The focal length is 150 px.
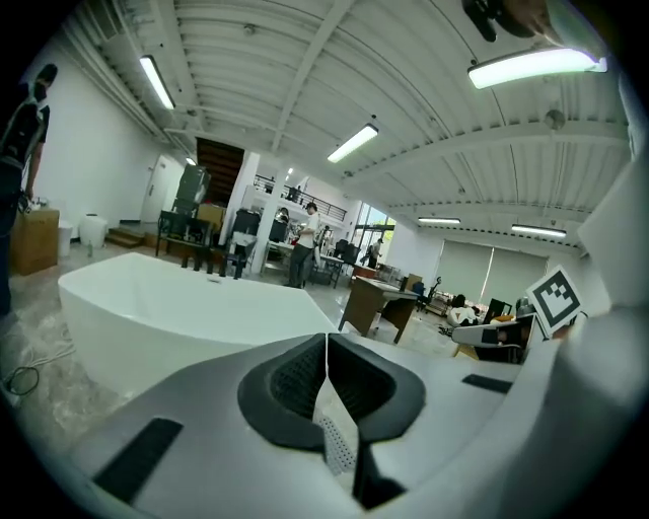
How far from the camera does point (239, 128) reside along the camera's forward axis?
2.347 m

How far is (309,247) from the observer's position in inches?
109.22

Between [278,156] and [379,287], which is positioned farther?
[278,156]

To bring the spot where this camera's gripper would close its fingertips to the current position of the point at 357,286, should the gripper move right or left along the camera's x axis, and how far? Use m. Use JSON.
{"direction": "right", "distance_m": 0.379}

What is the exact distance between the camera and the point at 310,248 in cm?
278.8

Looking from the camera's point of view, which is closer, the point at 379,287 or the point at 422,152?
the point at 379,287

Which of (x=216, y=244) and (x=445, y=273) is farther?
(x=445, y=273)

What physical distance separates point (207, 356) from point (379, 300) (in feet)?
4.731

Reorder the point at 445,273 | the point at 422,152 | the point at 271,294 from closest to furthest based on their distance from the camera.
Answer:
the point at 271,294 < the point at 422,152 < the point at 445,273

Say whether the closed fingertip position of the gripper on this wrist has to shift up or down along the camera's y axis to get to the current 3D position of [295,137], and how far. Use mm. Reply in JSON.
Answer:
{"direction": "up", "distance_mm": 2175}

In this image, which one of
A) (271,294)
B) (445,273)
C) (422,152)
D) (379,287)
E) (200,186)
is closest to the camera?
(271,294)

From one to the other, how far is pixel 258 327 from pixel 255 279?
7.643 ft

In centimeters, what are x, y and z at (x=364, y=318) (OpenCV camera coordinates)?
(43.0, 66.4, 158.1)

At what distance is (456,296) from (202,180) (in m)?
7.633

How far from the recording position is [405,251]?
17.279ft

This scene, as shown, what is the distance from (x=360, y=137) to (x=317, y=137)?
1.047 meters

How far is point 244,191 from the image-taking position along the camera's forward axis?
3.888m

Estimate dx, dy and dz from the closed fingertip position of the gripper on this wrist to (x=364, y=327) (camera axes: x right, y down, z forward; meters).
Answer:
(0.417, 0.702, 1.433)

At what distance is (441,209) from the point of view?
3.165m

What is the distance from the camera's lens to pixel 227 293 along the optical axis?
81.6 centimetres

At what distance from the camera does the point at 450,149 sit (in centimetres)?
138.2

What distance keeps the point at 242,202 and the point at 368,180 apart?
360.5 cm

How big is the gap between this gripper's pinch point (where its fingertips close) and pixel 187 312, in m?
0.724

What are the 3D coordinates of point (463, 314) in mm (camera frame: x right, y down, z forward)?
(3706, 1515, 3118)

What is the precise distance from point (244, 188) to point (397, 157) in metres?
3.825

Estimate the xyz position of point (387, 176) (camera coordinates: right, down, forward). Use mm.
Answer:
(1359, -1771, 2959)

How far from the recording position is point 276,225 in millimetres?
3448
